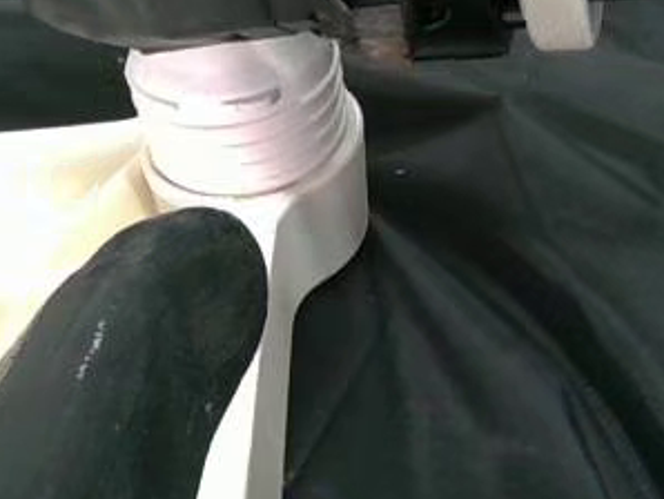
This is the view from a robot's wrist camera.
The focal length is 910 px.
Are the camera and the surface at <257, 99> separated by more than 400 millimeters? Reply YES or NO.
NO
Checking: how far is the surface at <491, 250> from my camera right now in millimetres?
around 227 millimeters
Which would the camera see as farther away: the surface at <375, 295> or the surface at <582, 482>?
the surface at <375, 295>
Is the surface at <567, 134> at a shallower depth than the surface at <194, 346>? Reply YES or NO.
NO
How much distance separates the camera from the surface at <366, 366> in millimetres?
around 206 millimeters
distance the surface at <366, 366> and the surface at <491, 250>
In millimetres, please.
around 46 millimeters
